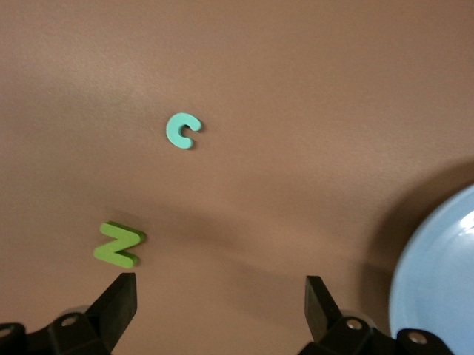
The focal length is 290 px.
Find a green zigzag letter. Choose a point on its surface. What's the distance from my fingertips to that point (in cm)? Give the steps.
Where the fingertips would meet: at (221, 289), depth: about 16.4 cm
Green zigzag letter: at (111, 253), depth: about 21.8 cm
Ahead = object depth - fingertip depth = 21.8 - 16.4 = 5.4 cm
Right of the fingertips: about -8.7 cm
Down from the fingertips: about -0.7 cm
Distance = sqrt(ahead^2 + right^2 + down^2) = sqrt(5.4^2 + (-8.7)^2 + (-0.7)^2) = 10.3 cm
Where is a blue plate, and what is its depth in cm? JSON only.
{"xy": [432, 292], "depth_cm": 21.8}
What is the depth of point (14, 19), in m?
0.207
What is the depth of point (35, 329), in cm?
23.8
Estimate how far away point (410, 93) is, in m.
0.203
